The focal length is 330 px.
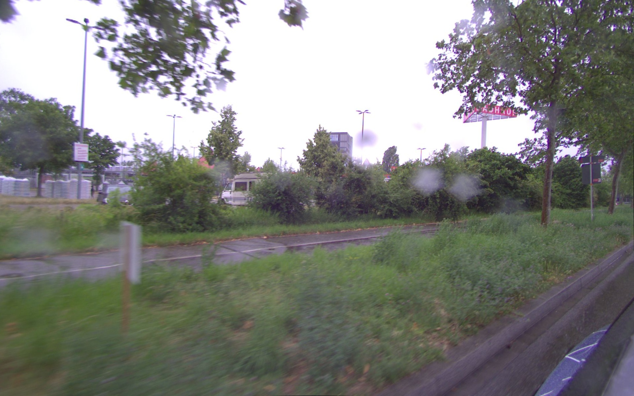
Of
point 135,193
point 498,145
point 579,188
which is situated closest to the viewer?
point 135,193

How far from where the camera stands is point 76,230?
339 inches

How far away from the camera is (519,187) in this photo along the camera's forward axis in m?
25.2

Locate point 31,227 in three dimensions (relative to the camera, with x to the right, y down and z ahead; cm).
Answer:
(-717, 82, 836)

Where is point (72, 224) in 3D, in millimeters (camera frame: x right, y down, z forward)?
(-6347, 765, 8661)

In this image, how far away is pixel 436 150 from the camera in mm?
18694

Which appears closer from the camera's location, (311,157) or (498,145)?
(311,157)

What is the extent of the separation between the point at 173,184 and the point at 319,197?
24.6ft

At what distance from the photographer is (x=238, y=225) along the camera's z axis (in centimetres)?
1143

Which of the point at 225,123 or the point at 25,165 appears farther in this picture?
the point at 25,165

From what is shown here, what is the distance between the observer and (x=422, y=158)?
20363 mm

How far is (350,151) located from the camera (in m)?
15.7

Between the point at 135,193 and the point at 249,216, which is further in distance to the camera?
the point at 249,216

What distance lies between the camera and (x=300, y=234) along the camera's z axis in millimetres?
11557

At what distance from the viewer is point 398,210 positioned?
16.8 metres

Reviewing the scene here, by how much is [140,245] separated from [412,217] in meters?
13.0

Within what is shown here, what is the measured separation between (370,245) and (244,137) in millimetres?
13310

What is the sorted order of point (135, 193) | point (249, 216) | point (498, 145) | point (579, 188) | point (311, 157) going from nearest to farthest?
point (135, 193) → point (249, 216) → point (311, 157) → point (498, 145) → point (579, 188)

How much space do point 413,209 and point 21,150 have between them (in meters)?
27.4

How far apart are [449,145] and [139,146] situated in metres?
15.3

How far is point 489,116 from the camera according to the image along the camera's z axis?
241 ft

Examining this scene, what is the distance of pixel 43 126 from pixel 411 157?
25.9 meters

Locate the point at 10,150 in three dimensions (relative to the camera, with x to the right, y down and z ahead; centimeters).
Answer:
(-2214, -309, 2399)
